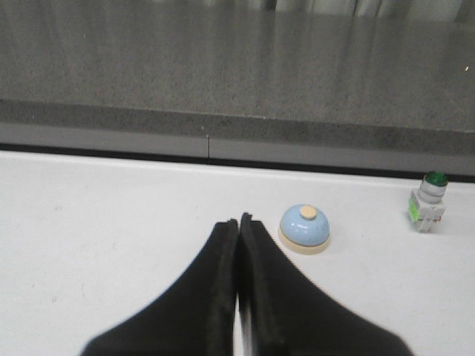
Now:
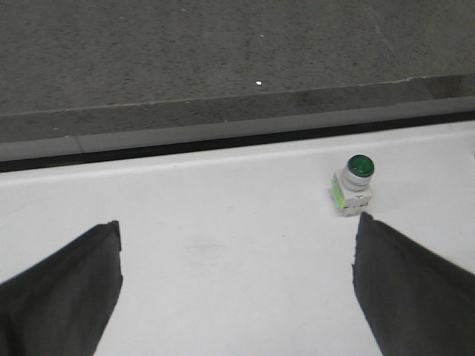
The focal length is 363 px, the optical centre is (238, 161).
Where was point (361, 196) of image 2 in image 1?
[435, 208]
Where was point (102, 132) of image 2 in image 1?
[232, 136]
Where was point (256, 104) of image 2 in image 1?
[350, 132]
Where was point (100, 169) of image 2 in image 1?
[219, 170]
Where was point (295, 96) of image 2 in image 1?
[382, 131]
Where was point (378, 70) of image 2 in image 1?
[452, 122]
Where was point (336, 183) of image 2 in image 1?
[413, 199]
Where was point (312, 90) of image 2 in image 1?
[397, 127]
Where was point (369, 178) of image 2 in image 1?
[443, 188]
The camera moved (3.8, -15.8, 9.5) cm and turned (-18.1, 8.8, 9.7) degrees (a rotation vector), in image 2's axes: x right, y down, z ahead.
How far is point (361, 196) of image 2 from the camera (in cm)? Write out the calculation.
In image 1: (435, 208)
Lens distortion: small
Corrected for the turn = (435, 208) rotated by (18.1, -8.8, -9.7) degrees = (367, 65)
Disparity in y = 65 - 196 = -131 px
Pixels from centre = 65 - 161 = -96 px
Depth = (focal length · move down - pixels from centre · move ahead) / disparity = (363 · (-15.8) - (-96) · 9.5) / (-131) = (-5735.4 - (-912)) / (-131) = -4823.4 / (-131) = 36.8 cm
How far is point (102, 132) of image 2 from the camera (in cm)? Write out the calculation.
In image 1: (232, 136)
Lens distortion: small
Corrected for the turn = (232, 136) rotated by (18.1, -8.8, -9.7) degrees = (158, 20)
Disparity in y = 20 - 132 = -112 px
Pixels from centre = 20 - 161 = -141 px
Depth = (focal length · move down - pixels from centre · move ahead) / disparity = (363 · (-15.8) - (-141) · 9.5) / (-112) = (-5735.4 - (-1339.5)) / (-112) = -4395.9 / (-112) = 39.2 cm
